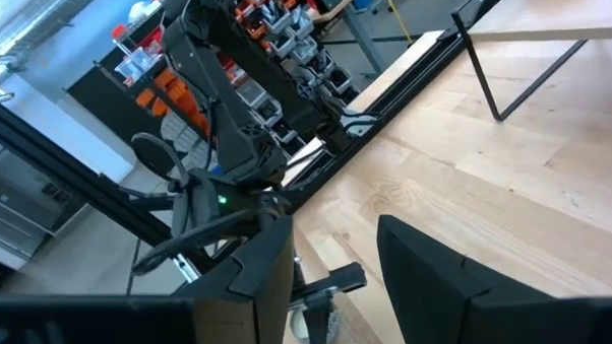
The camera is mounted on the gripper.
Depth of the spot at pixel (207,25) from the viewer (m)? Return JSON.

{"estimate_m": 0.42}

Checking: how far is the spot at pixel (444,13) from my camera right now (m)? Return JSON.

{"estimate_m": 2.86}

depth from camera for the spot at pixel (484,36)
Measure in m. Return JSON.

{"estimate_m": 0.39}

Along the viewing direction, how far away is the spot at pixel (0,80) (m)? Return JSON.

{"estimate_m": 4.07}

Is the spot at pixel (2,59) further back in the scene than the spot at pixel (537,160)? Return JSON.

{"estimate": true}

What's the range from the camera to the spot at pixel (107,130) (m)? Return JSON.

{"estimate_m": 4.47}

